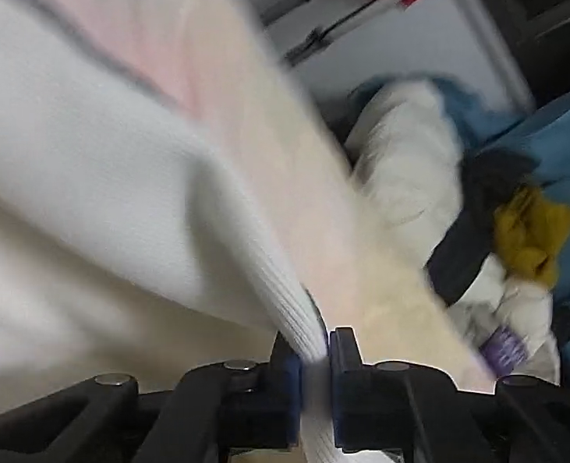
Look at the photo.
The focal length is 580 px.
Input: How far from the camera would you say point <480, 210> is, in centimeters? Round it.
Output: Approximately 131 centimeters
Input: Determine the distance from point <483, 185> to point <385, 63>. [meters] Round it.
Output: Approximately 0.48 meters
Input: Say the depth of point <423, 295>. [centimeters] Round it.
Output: Approximately 62 centimeters
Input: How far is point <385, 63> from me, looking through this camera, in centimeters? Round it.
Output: Approximately 159 centimeters
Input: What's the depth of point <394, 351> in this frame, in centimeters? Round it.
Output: Approximately 50 centimeters
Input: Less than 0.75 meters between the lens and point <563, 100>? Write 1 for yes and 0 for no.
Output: 0
